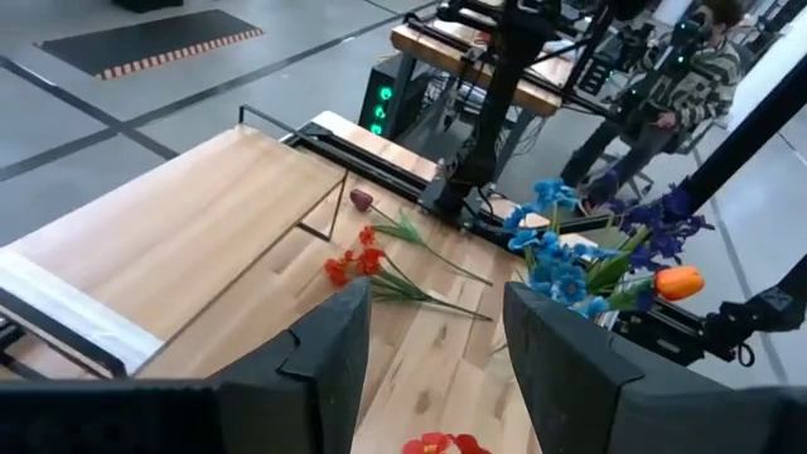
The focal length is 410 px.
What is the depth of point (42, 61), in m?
2.27
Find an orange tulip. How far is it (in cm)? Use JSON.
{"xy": [680, 284], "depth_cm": 42.8}
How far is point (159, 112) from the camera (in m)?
2.24
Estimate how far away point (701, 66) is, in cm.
191.4
